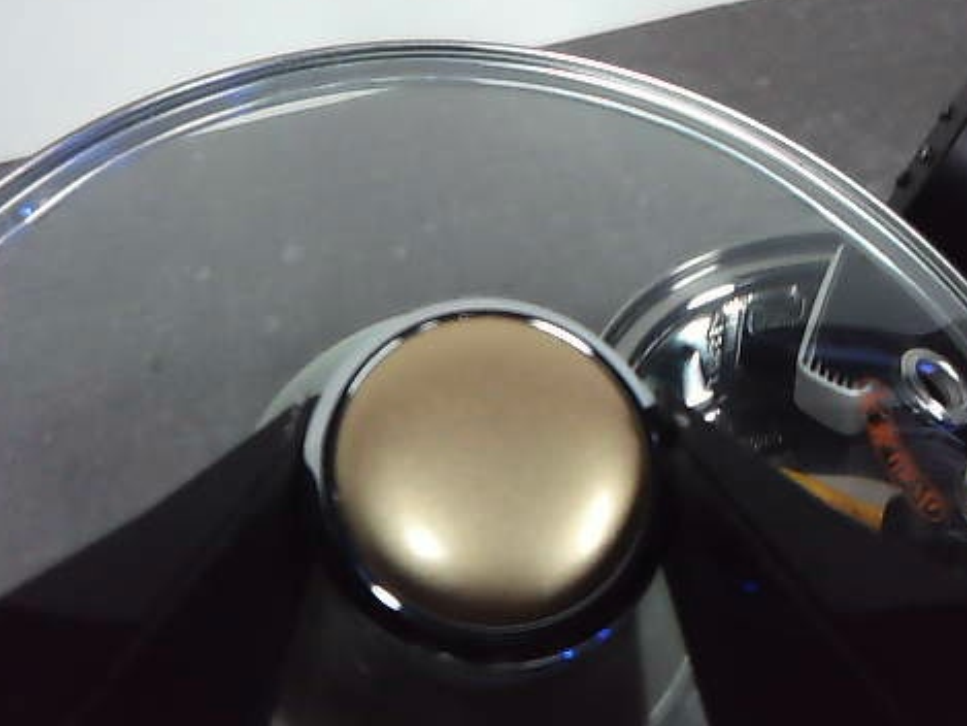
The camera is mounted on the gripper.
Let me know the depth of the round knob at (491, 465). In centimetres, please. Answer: 10.4 centimetres
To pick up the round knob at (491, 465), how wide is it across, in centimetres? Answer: 3.6 centimetres
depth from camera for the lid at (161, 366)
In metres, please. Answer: 0.175 metres
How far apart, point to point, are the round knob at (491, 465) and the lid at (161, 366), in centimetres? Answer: 9.4 centimetres
